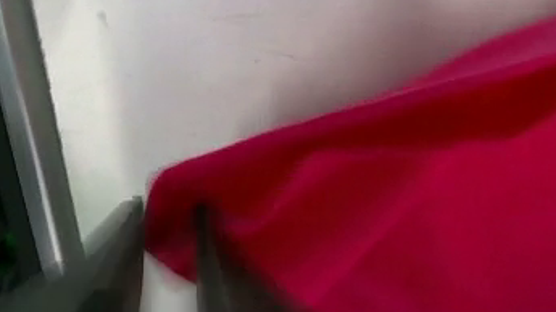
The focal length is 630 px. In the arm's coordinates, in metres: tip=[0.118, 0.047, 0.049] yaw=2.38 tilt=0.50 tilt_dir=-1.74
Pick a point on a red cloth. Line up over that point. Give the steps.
Red cloth: pixel (521, 195)
Going straight down, the gripper lands at: (170, 214)
Gap right in the picture ≈ 0.077 m
Gap up in the picture ≈ 0.009 m
Picture right, in the arm's axes = (cos(yaw), sin(yaw)) = (cos(2.38), sin(2.38)) = (-0.724, 0.690)
Picture up, in the arm's axes = (-sin(yaw), cos(yaw)) = (-0.690, -0.724)
Move = gap right · picture right + gap up · picture up = 0.077 · (-0.724, 0.690) + 0.009 · (-0.690, -0.724) = (-0.062, 0.047) m
Target = tip + move = (0.118, 0.047) + (-0.062, 0.047) = (0.056, 0.094) m
Length of the move = √((-0.062)² + 0.047²) = 0.078 m
Already lined up (within 0.02 m)? 0.078 ≥ 0.02, so no
